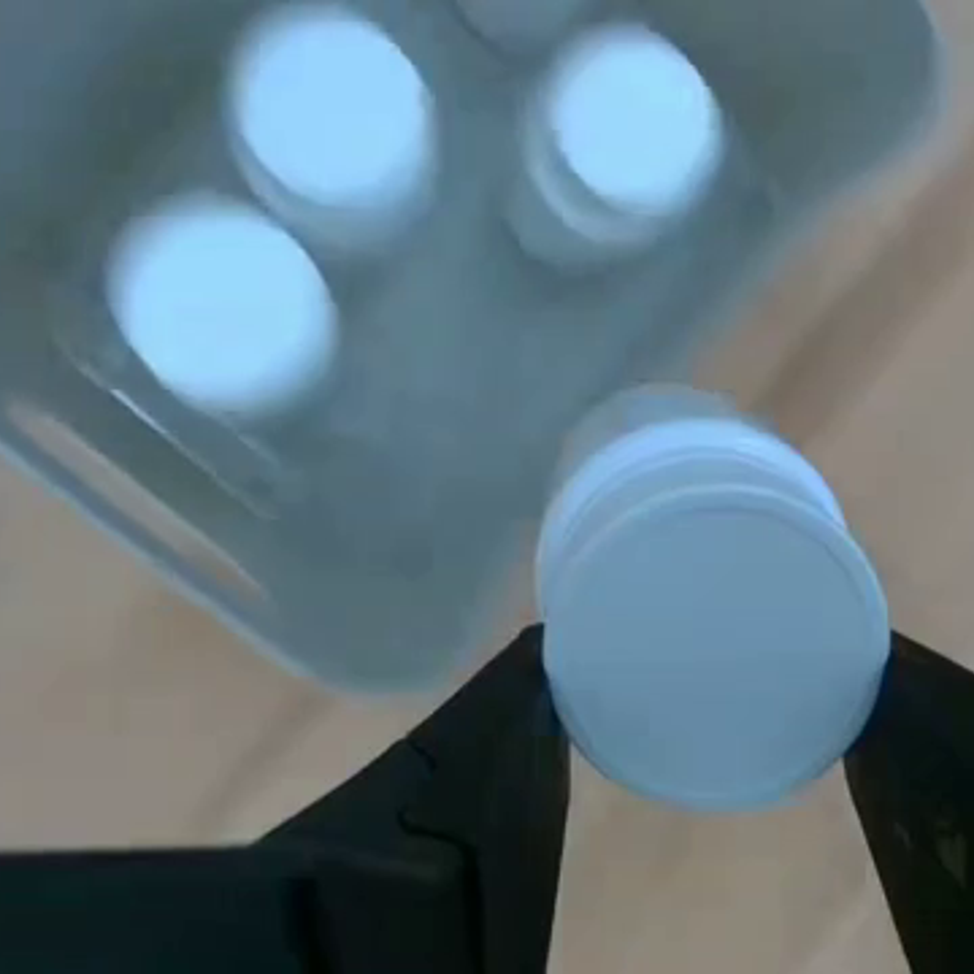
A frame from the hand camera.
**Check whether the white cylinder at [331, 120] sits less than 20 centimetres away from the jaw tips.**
Yes

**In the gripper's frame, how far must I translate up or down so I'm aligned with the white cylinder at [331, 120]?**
6.6 centimetres up

